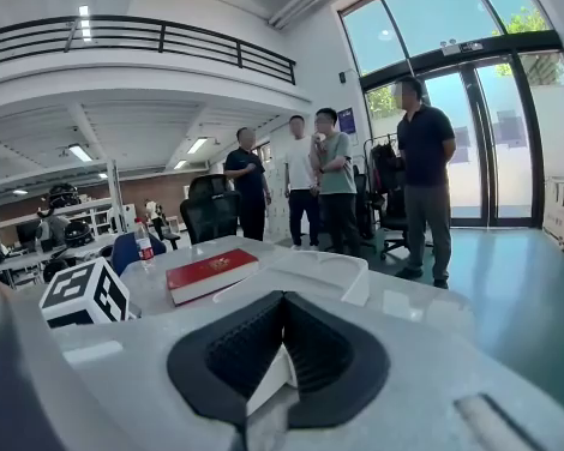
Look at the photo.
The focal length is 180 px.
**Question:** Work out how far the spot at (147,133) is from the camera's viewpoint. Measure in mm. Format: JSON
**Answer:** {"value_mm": 3043}

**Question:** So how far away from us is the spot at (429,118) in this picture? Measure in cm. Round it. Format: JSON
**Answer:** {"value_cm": 91}

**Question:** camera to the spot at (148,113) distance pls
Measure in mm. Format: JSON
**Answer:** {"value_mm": 2367}

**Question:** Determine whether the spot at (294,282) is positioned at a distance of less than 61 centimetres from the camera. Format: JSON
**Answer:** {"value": true}

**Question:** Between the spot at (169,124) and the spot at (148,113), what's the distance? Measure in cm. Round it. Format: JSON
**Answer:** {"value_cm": 60}

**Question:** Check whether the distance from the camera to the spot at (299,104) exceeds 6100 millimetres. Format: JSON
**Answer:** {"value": false}

